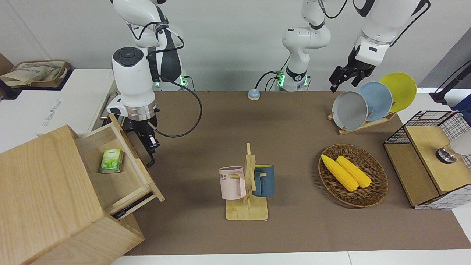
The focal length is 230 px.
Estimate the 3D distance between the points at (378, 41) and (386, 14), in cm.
6.8
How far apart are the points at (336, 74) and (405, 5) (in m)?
0.237
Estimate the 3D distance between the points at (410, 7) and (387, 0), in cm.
5.1
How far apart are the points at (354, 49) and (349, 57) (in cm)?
3.1
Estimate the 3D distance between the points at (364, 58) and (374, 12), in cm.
11.1
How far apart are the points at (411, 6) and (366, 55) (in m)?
0.131
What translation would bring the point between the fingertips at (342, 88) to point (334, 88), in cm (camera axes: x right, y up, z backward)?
-4.3, -0.8, 3.0
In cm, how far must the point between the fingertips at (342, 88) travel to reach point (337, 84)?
7.2
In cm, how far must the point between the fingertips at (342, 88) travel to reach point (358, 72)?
8.0
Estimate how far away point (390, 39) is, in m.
0.594
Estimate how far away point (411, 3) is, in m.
0.518
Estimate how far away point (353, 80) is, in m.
0.804
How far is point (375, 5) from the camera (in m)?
0.575
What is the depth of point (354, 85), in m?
0.808
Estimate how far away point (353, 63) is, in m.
0.687
